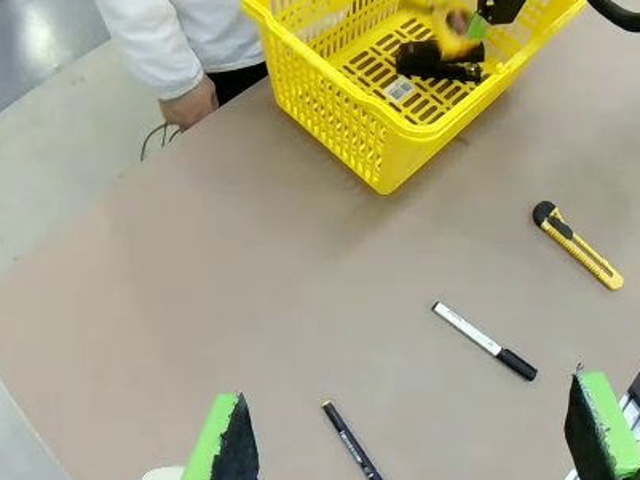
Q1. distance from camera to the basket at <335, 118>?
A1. 585 millimeters

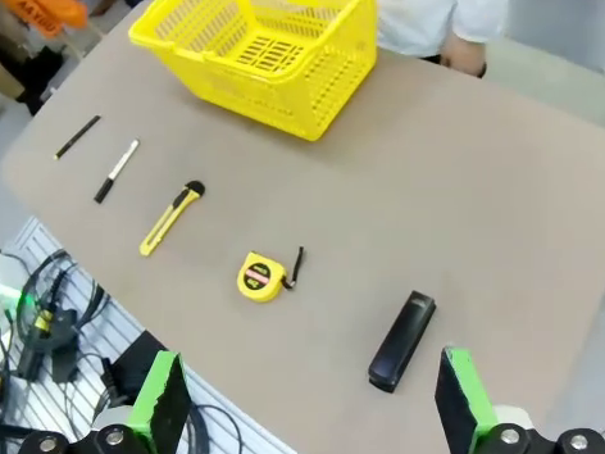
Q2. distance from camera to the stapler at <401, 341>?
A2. 496 millimeters

